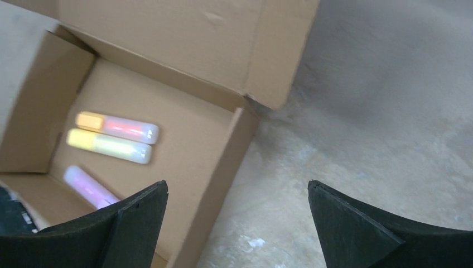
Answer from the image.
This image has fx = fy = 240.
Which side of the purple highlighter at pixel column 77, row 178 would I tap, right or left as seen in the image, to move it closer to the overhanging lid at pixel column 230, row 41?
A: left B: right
A
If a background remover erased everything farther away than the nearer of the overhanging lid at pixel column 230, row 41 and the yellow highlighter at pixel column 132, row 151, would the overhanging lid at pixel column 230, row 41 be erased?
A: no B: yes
A
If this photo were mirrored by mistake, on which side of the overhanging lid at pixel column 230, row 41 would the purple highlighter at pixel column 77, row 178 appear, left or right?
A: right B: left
A
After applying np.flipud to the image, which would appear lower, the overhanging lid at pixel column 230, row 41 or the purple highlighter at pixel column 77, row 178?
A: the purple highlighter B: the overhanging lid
B
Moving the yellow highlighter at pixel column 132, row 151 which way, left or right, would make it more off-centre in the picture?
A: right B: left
B
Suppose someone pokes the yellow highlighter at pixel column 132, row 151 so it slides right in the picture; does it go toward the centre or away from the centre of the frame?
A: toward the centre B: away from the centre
A
